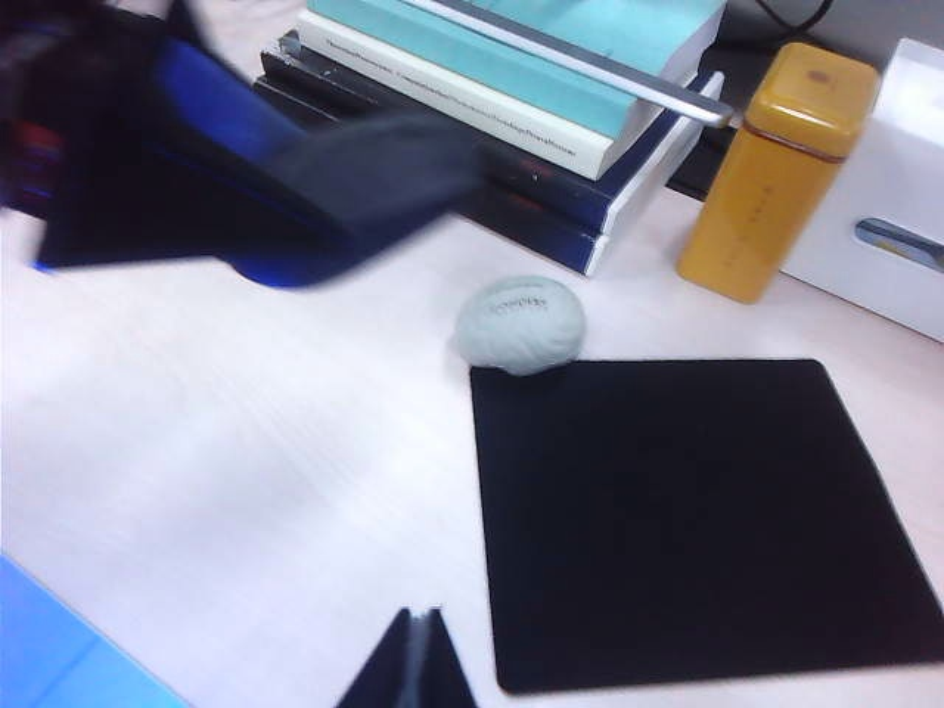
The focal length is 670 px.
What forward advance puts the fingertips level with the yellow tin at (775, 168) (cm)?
Moving straight along its axis, the tool tip reaches the level of the yellow tin at (775, 168) after 31.9 centimetres.
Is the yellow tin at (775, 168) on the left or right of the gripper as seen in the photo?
To line up with the yellow tin at (775, 168), the gripper must shift right.
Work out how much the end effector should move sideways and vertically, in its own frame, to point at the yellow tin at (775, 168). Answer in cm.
The sideways and vertical offset from the gripper's axis to the yellow tin at (775, 168) is 16.8 centimetres to the right and 2.9 centimetres down.
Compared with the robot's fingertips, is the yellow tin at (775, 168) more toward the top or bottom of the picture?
The yellow tin at (775, 168) is closer to the top edge than the robot's fingertips.
